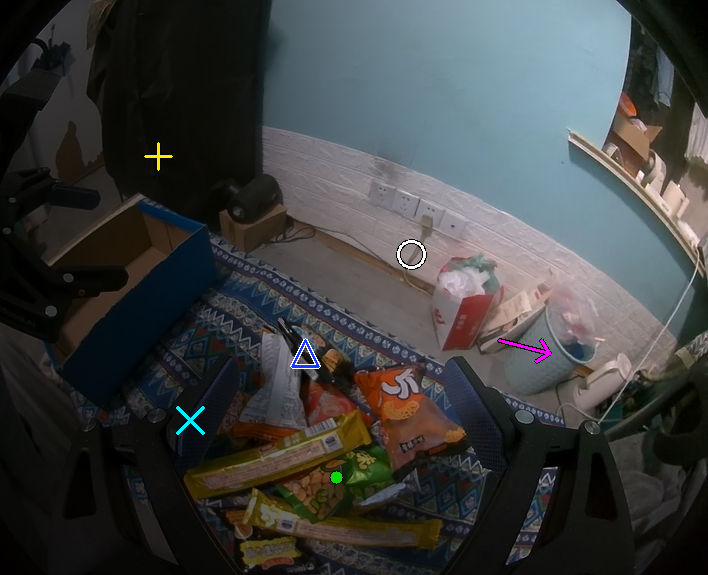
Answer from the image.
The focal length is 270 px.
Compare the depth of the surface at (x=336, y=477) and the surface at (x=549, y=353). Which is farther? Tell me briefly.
Looks like the surface at (x=549, y=353).
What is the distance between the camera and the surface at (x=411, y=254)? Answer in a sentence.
I'd estimate 93.7cm.
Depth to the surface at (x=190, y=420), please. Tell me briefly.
Around 6.6cm.
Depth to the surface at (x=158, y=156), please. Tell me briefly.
About 62.0cm from the camera.
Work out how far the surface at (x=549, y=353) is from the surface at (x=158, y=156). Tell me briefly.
Somewhere around 127.5cm.
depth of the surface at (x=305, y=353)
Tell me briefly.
Around 28.0cm.
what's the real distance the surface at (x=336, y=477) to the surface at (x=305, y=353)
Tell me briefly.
Just about 13.3cm.
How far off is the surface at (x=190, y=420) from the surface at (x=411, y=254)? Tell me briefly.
Around 93.1cm, point to point.
